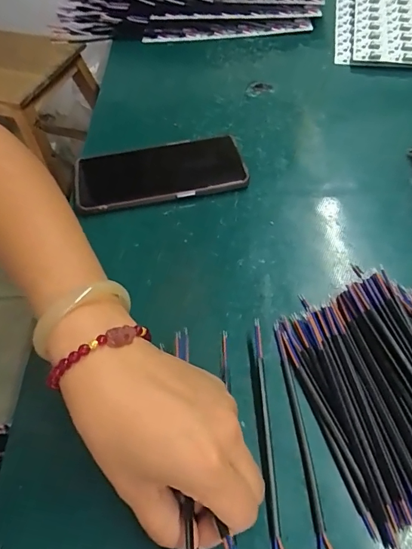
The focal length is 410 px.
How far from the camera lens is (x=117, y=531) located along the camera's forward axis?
246 millimetres

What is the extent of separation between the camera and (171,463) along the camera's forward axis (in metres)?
0.198

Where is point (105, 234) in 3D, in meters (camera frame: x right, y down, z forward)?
(-0.089, -0.036, 0.365)

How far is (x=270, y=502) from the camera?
9.71 inches

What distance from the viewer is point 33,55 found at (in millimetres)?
984

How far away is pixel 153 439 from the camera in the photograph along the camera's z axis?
7.87 inches

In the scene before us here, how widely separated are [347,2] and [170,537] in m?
0.685

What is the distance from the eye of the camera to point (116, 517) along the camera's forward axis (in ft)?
0.818

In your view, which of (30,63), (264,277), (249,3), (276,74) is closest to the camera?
(264,277)

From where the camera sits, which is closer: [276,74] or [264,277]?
[264,277]

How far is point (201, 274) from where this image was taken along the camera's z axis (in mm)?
342

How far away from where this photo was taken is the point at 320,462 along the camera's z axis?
25.8 cm

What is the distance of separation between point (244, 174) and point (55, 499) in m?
0.297

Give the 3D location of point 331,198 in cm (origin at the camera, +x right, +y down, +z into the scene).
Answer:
(12.0, -7.3, 37.7)

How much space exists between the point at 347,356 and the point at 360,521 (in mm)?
97

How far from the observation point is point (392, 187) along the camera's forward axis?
0.376 meters

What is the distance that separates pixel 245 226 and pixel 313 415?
17.2 centimetres

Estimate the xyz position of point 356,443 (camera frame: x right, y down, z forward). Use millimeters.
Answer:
(94, 105, 254)

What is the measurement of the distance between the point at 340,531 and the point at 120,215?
0.294 metres

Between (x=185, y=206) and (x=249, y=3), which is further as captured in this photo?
(x=249, y=3)

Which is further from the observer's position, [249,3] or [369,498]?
[249,3]

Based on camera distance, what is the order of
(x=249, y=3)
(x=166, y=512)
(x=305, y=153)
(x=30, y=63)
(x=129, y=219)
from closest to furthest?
(x=166, y=512)
(x=129, y=219)
(x=305, y=153)
(x=249, y=3)
(x=30, y=63)

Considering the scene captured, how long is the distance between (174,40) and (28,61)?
585 millimetres
